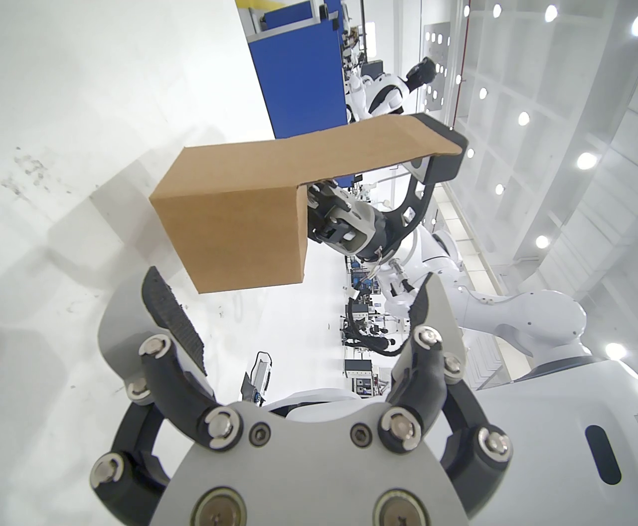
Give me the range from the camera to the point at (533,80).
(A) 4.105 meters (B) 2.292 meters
(A)
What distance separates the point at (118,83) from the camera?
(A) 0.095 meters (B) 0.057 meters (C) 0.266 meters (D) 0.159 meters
(D)
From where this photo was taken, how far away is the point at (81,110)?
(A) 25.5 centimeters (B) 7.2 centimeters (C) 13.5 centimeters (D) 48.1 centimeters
(C)
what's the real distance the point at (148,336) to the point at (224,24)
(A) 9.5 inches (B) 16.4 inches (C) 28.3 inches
(B)
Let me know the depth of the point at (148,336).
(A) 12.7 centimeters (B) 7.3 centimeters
(B)
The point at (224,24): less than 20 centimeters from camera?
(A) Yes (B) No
(B)
